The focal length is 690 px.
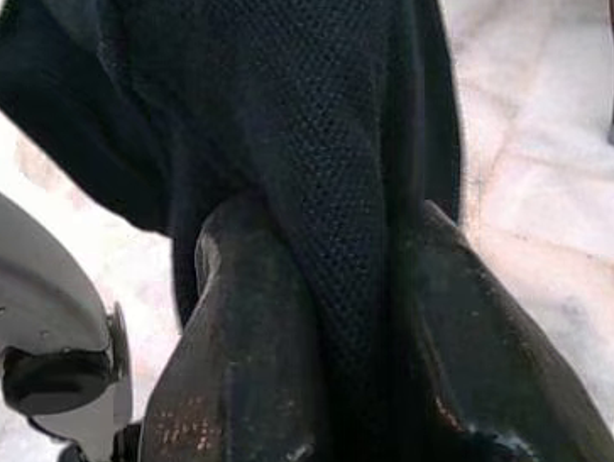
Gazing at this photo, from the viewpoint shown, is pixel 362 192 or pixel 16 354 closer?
pixel 362 192

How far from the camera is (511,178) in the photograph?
95.0 cm

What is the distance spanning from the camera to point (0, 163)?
3.185ft

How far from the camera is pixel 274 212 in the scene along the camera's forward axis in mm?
74

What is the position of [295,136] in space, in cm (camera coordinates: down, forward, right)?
(-1.0, 7.2, -0.1)

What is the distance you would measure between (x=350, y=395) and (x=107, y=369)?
462 mm

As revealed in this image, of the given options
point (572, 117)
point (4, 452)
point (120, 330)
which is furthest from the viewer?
point (572, 117)

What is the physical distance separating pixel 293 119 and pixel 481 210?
2.902 feet

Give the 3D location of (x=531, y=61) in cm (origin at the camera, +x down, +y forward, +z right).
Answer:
(-25.3, 105.8, 33.8)

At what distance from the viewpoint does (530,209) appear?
3.033ft

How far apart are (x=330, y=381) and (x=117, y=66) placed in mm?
55

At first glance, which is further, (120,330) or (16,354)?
(120,330)

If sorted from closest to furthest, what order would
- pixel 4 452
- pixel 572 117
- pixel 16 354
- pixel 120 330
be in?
pixel 16 354 → pixel 120 330 → pixel 4 452 → pixel 572 117

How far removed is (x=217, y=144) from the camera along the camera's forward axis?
8.8 centimetres

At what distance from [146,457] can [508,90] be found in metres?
1.04

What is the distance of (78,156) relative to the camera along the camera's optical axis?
16.4 centimetres

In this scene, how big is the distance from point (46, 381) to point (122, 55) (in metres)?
0.41

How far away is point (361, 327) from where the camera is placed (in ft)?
0.22

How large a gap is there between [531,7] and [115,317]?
872mm

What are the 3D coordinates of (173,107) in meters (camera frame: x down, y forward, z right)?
(-0.017, 0.092, -0.018)

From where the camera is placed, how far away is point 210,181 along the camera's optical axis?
9.4 cm

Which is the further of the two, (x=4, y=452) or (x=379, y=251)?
(x=4, y=452)

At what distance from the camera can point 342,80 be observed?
0.07m
